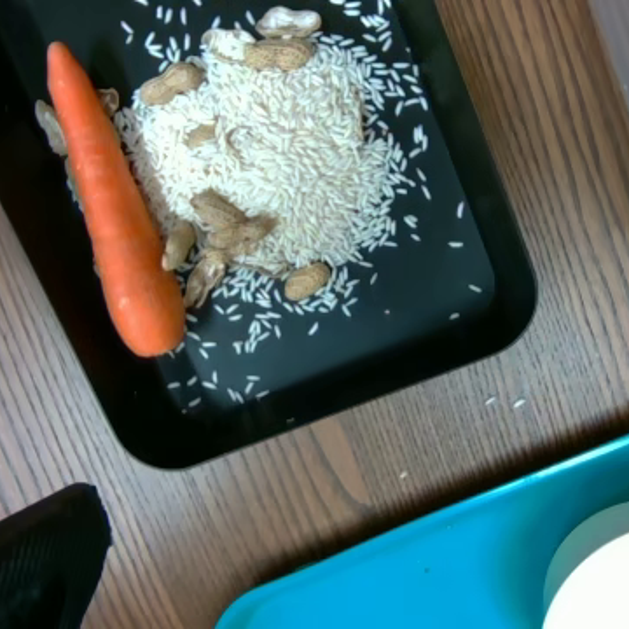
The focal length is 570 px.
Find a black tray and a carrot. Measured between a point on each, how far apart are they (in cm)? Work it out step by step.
Black tray: at (385, 348), depth ≈ 26.8 cm
Carrot: at (140, 287), depth ≈ 24.0 cm
Offset across the image ≈ 10.7 cm
Depth offset = 26.8 - 24.0 = 2.8 cm
Distance = √(offset across the image² + depth offset²) = √(10.7² + 2.8²) = 11.1 cm
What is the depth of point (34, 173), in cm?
24.8
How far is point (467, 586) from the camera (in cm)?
28.7
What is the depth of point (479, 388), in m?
0.273
